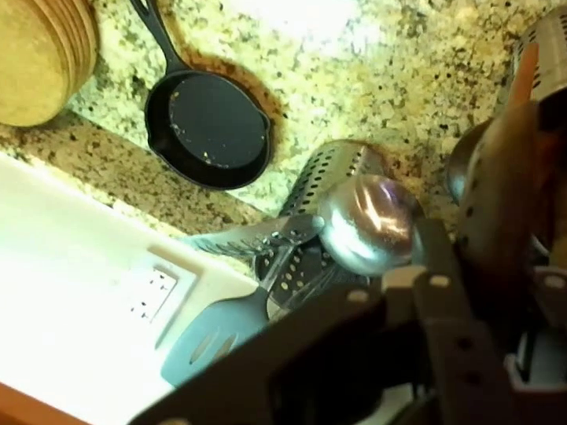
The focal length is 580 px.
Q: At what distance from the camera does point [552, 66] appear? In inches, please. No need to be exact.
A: Around 17 in
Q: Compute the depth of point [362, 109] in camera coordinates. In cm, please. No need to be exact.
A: Around 65 cm
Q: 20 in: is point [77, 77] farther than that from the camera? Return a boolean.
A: True
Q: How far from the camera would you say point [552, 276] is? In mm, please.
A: Around 136 mm
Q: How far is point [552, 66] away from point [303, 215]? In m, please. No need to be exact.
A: Around 0.25 m
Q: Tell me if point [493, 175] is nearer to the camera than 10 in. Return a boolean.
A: True
